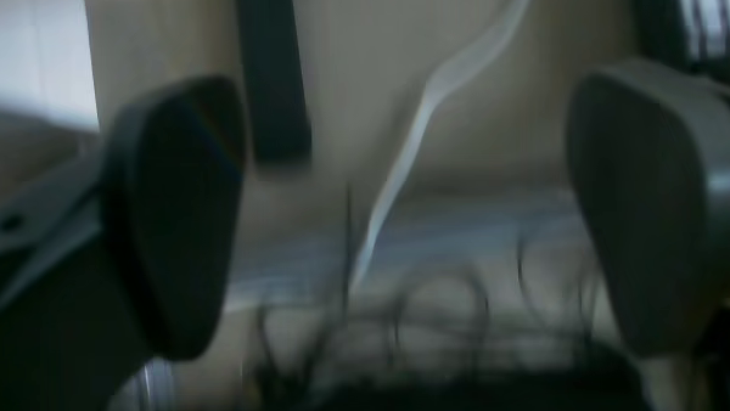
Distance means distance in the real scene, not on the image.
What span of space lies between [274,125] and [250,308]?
10.19 inches

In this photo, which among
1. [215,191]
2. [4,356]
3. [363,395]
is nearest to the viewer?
[4,356]

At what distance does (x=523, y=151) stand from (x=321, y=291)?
0.328m

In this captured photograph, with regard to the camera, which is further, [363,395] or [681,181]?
[363,395]

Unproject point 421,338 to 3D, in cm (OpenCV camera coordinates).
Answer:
(7.9, 17.7, 89.6)

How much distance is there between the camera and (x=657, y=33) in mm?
791

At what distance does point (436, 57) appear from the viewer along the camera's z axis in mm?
894

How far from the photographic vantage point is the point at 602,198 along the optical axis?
9.4 centimetres

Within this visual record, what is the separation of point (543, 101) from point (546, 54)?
0.064 m

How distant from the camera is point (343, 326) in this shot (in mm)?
927

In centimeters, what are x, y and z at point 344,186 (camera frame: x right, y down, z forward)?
(-2.5, -2.8, 93.4)

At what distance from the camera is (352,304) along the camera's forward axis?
0.924 metres

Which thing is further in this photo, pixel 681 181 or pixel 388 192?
pixel 388 192

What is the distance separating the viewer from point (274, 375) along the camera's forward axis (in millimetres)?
953

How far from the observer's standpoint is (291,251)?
91.3 cm

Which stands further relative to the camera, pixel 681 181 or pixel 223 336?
pixel 223 336

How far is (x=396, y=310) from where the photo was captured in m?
0.906

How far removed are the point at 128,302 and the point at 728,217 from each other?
0.073 metres

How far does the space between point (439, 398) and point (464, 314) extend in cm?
14.2

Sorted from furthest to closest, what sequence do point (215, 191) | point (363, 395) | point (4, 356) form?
point (363, 395), point (215, 191), point (4, 356)

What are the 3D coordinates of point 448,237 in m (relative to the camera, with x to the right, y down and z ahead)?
(0.110, 0.041, 0.849)

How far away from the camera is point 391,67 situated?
91.3 centimetres
